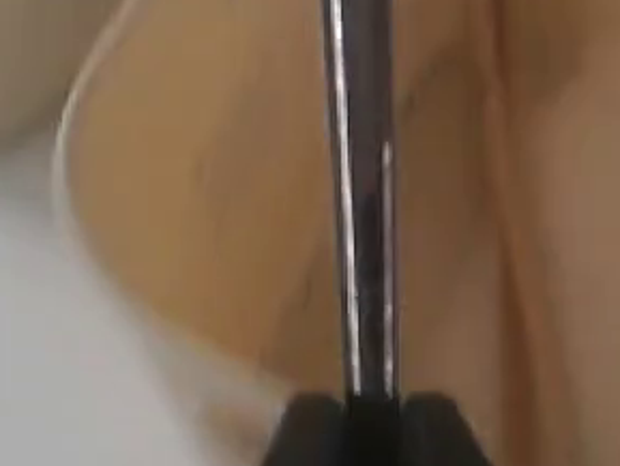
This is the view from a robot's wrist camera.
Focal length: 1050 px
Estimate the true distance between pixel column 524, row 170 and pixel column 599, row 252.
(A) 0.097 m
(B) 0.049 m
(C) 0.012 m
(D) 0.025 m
(B)
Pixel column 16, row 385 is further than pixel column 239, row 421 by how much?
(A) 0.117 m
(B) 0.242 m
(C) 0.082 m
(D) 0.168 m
(D)
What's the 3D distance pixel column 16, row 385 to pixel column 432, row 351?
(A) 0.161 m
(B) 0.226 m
(A)
